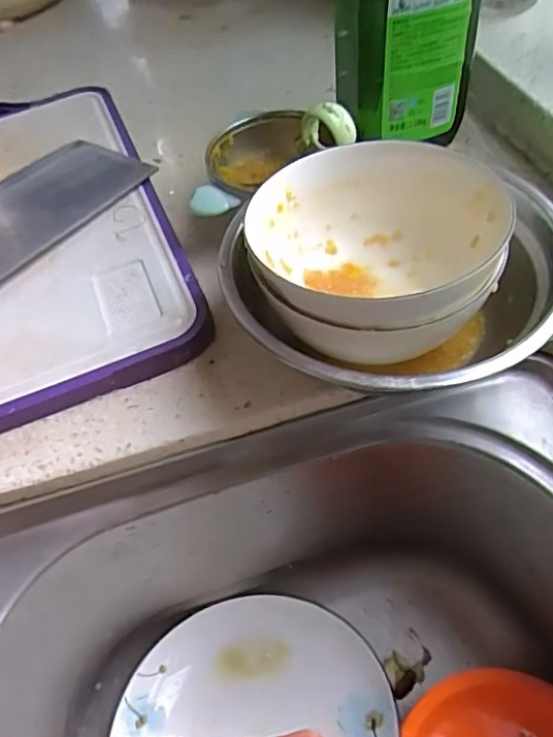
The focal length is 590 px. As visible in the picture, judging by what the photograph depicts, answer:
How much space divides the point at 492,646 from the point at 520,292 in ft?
0.870

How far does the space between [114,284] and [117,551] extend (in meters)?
0.179

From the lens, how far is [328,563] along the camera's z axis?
469mm

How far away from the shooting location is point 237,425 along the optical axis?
0.353 m

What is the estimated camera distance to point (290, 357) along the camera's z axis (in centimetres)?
29.0

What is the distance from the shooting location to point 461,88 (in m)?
0.455

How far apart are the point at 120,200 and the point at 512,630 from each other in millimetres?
437

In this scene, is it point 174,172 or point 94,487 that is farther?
point 174,172

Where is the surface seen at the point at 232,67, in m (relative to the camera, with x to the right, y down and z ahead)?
(-0.053, -0.360, 0.707)

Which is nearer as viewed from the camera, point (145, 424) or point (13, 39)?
point (145, 424)

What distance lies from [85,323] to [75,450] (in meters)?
0.089

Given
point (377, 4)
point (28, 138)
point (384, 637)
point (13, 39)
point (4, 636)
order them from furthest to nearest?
point (13, 39)
point (28, 138)
point (384, 637)
point (377, 4)
point (4, 636)

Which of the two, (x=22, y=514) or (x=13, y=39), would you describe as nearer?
(x=22, y=514)

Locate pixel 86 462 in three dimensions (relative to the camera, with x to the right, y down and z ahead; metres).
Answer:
(-0.110, 0.055, 0.342)

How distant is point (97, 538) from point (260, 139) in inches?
12.40

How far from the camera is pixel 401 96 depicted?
43.6 cm

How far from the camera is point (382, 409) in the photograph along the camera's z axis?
1.209 feet

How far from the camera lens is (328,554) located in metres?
0.469

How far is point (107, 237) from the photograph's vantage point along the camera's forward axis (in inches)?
17.46

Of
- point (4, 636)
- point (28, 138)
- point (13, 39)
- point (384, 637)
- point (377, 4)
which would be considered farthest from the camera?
point (13, 39)

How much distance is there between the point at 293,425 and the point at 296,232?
0.394ft

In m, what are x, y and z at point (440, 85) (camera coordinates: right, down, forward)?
(0.121, -0.209, 0.436)

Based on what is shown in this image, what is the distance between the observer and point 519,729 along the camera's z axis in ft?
1.300
